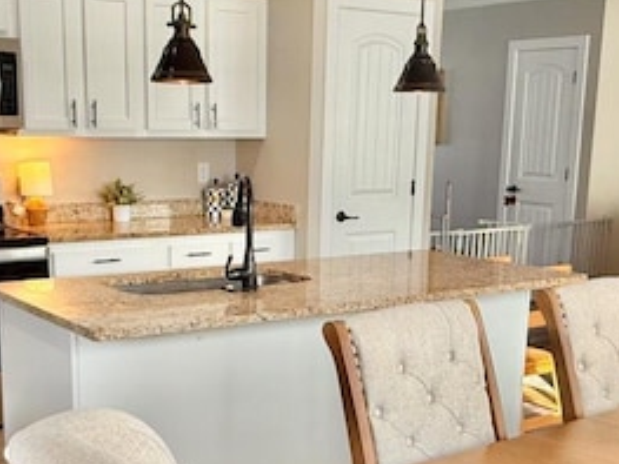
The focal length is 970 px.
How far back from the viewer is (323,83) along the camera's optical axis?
5.26 metres

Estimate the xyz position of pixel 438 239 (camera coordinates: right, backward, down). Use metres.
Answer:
(0.93, -7.04, 0.06)

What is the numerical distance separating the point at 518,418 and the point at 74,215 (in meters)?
2.78

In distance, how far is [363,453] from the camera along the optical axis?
6.33ft

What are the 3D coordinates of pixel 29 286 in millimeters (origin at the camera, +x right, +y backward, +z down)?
(-927, -3169, 181)

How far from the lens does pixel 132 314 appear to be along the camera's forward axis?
2718 millimetres

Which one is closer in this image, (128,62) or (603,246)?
(128,62)

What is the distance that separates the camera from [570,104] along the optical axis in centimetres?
800

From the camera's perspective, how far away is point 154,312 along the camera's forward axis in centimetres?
275

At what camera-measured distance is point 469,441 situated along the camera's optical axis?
215 cm

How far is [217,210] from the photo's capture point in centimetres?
564

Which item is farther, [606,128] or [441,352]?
[606,128]

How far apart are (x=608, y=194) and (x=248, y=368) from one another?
18.7 ft

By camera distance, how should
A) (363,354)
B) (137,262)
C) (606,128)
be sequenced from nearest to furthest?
(363,354) → (137,262) → (606,128)

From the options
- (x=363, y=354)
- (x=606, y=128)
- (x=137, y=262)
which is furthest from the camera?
(x=606, y=128)

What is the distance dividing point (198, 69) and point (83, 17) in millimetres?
1886

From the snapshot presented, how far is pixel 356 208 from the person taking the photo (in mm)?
5472

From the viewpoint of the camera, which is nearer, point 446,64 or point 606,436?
point 606,436

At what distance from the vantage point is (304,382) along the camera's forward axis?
126 inches

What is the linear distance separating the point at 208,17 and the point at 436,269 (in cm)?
229

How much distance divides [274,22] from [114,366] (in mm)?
3183

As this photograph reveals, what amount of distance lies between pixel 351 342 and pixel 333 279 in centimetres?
151

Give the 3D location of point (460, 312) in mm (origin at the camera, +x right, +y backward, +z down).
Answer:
(347, -2241, 188)
